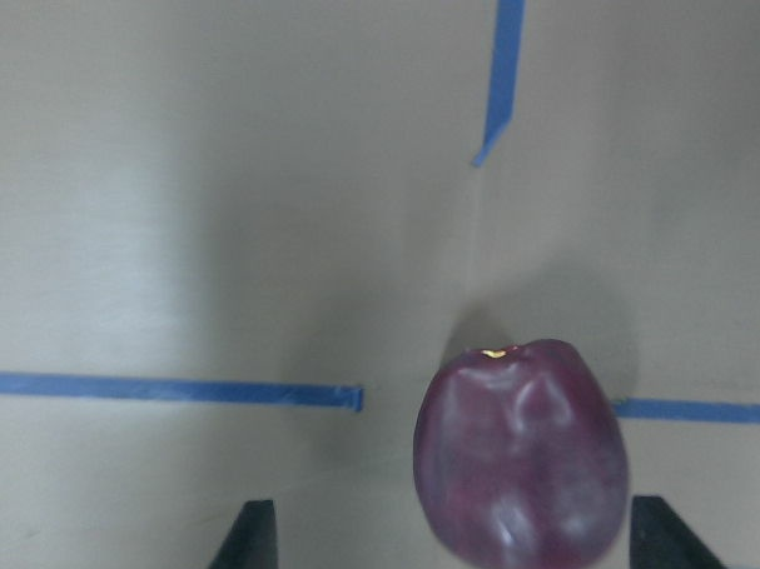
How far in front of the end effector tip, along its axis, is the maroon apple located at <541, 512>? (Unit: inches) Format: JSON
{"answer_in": 1.4}
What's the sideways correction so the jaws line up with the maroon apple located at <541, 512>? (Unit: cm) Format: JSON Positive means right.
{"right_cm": 3.4}
